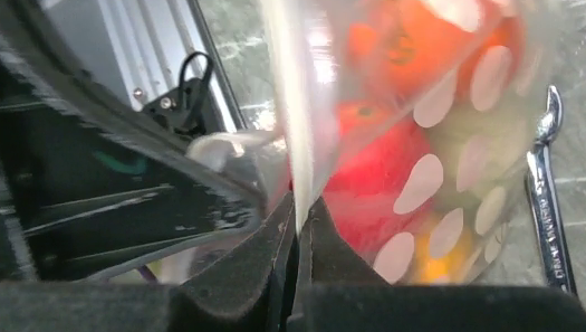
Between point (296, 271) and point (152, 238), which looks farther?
point (152, 238)

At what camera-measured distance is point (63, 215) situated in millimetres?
166

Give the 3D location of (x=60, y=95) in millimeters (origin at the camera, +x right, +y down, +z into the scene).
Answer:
(-69, -21, 148)

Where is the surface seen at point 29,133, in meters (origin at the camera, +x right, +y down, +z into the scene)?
(-0.081, -0.010, 0.153)

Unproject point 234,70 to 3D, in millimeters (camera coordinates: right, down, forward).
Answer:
(-50, -84, 426)

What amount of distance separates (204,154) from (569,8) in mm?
295

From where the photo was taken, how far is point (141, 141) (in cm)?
16.5

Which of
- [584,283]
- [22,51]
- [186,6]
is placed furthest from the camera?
[186,6]

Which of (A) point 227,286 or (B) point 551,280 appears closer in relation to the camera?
(A) point 227,286

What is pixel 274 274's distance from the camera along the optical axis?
8.5 centimetres

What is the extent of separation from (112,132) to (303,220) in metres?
0.078

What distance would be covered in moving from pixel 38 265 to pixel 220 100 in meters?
0.277

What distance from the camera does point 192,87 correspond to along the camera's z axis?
42.8 centimetres

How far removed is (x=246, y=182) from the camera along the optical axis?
0.613 ft

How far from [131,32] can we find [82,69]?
322 mm

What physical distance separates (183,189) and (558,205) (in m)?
0.267

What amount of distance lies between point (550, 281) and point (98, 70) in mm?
433

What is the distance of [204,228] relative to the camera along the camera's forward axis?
0.603ft

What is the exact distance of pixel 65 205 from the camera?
0.547ft

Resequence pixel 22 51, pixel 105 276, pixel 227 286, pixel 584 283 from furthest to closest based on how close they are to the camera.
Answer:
pixel 584 283 → pixel 105 276 → pixel 22 51 → pixel 227 286

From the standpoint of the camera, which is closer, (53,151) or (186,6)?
(53,151)

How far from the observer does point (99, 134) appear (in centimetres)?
15.8

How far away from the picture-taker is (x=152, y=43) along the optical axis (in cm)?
45.9
